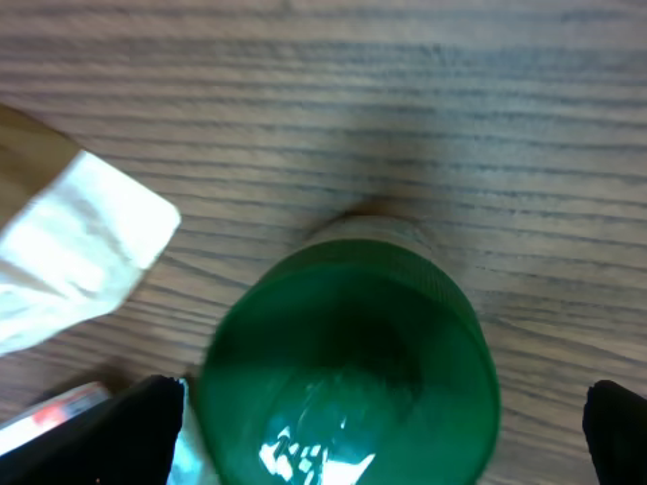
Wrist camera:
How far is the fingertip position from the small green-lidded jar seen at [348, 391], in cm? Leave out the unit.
1.1

